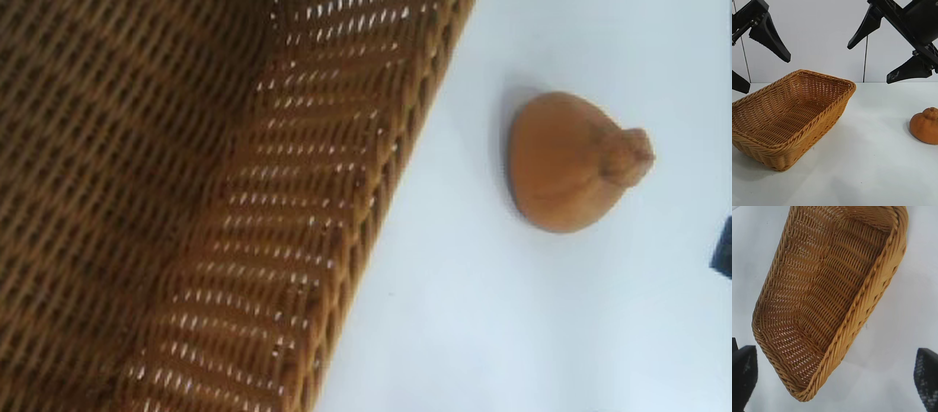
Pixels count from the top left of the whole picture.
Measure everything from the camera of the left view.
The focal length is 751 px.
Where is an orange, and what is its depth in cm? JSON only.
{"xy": [573, 162], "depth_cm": 43.4}
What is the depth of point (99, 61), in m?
0.274
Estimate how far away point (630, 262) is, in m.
0.546
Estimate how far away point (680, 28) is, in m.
0.566
